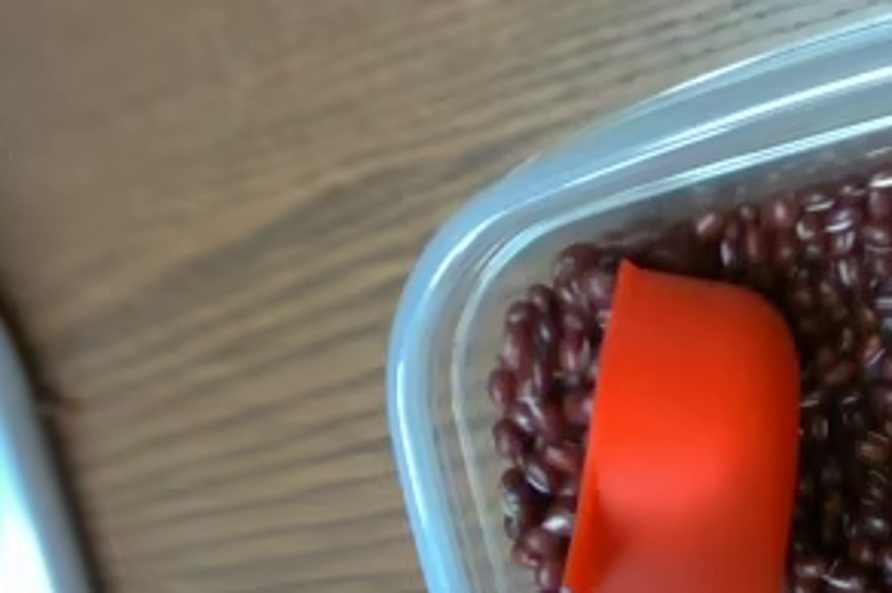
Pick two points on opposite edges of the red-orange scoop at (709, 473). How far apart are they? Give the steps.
Real size ≈ 3.2 cm
Edge pixels: (587, 455), (792, 486)
Size in the image = √((792 - 587)² + (486 - 455)²) = 207 px
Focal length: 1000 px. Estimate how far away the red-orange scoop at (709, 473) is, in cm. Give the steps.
Distance from the camera = focal length · real size / size in the image = 1000 · 3.2 / 207 = 15.5 cm
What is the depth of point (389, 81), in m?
0.239
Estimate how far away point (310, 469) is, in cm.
27.3
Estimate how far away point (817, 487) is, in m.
0.178
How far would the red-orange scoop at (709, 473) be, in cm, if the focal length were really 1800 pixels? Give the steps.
Distance from the camera = focal length · real size / size in the image = 1800 · 3.2 / 207 = 27.8 cm
